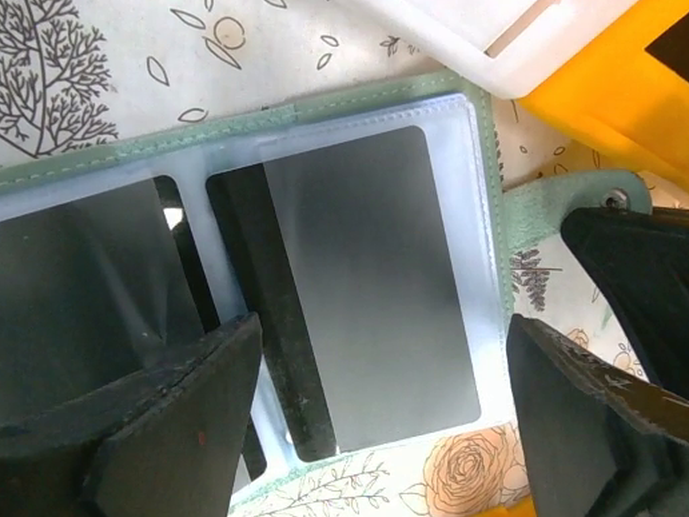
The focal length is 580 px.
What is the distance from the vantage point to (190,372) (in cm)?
10.3

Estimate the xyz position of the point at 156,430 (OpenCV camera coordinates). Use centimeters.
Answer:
(-2.7, 2.5, 8.5)

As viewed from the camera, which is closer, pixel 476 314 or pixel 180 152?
pixel 180 152

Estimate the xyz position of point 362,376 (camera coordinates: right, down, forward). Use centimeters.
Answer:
(0.6, 3.3, 16.3)

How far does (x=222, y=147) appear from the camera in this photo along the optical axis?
0.14m

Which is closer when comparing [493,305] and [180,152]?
[180,152]

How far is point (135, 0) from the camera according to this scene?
0.427 feet

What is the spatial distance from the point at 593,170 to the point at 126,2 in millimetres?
152

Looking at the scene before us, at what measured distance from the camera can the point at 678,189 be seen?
18.8cm

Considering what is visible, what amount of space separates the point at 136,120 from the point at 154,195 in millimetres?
17

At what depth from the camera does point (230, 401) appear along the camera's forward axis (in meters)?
0.12

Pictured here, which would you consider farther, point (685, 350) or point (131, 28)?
point (685, 350)

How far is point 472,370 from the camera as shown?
0.17m

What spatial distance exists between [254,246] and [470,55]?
0.07 m

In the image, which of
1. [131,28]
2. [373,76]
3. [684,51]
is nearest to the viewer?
[131,28]

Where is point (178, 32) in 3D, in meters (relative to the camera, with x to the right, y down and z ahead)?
(-0.038, -0.052, 0.135)

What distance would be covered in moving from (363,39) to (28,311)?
104 mm

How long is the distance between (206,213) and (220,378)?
44 millimetres

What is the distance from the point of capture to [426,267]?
16.3cm

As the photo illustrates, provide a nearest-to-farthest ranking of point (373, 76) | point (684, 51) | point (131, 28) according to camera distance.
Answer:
point (131, 28) → point (373, 76) → point (684, 51)

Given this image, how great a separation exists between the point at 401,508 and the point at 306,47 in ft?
0.49

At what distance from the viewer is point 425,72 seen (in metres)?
0.16

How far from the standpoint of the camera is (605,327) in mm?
218
